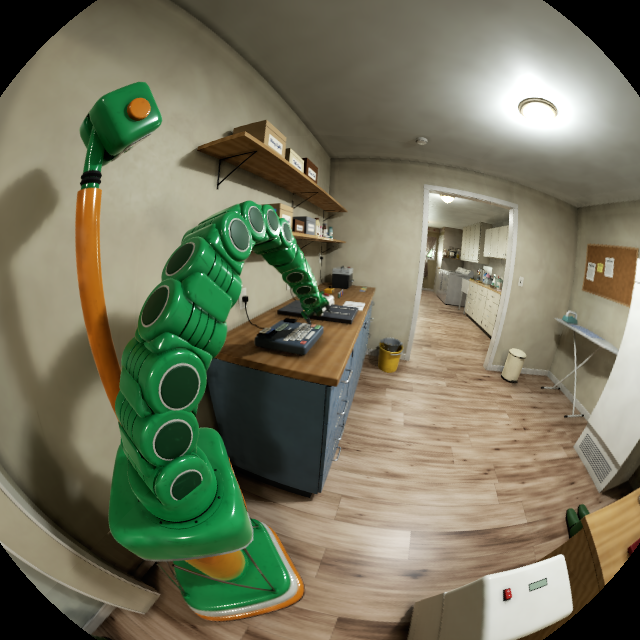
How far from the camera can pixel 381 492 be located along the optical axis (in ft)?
3.590

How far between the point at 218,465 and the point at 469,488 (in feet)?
5.008

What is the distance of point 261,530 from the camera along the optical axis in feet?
2.089

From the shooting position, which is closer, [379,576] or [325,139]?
[379,576]

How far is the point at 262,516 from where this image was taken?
0.915 metres

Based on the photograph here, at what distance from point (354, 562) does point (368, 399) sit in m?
1.437

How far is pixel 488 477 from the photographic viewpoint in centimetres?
104.9

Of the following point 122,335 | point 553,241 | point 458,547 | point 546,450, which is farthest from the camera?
point 553,241

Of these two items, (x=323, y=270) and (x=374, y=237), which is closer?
(x=374, y=237)

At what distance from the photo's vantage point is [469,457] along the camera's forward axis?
1260 mm

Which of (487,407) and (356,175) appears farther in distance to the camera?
(356,175)

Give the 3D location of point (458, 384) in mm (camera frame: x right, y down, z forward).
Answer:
(1527, 711, 2216)

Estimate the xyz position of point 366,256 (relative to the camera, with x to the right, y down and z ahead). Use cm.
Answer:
(53.1, -72.5, 258.4)

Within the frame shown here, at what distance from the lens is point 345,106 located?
3.949 ft

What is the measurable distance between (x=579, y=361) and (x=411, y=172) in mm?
3081

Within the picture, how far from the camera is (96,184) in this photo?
0.225 metres

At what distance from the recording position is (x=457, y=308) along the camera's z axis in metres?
5.739

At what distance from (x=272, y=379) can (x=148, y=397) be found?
65.3 cm

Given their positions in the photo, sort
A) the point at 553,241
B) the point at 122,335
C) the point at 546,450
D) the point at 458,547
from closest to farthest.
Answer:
the point at 122,335 < the point at 458,547 < the point at 546,450 < the point at 553,241

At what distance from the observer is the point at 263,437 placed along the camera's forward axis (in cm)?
98.7

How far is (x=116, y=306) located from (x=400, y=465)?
67.26 inches

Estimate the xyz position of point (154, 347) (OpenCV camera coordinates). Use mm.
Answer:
(-206, 34, 241)

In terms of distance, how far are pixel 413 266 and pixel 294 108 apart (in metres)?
1.993
